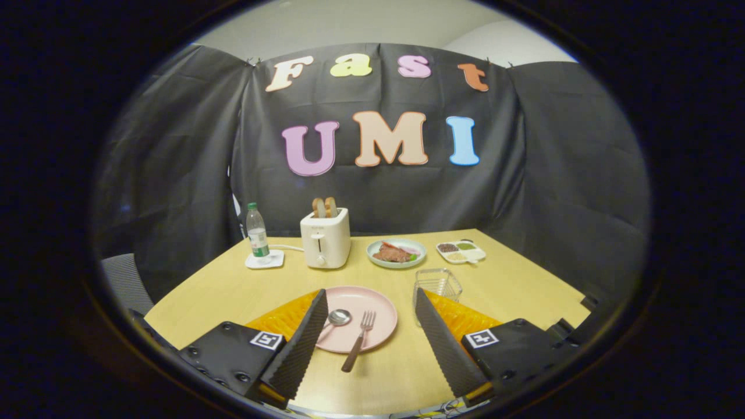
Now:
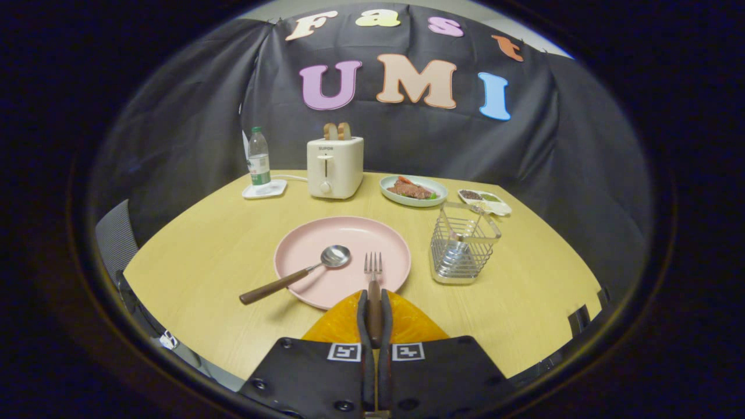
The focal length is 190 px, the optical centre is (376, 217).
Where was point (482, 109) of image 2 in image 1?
[452, 158]
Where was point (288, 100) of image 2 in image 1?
[274, 165]
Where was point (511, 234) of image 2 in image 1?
[484, 277]
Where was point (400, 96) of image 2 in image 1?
[377, 159]
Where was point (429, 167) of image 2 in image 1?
[409, 223]
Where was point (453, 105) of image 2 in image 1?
[425, 159]
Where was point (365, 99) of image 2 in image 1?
[345, 164]
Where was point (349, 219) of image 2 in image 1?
[345, 287]
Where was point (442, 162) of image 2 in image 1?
[420, 217]
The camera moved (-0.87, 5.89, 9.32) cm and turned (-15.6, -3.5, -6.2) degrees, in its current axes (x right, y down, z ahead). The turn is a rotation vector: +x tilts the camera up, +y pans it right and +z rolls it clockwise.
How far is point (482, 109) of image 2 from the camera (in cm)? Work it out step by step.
Same point in image 1: (452, 158)
Lens distortion: too large to triangulate
Depth by eye ≈ 63.0 cm
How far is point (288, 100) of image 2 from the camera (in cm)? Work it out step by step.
Same point in image 1: (274, 165)
Lens distortion: too large to triangulate
Depth by eye ≈ 66.5 cm
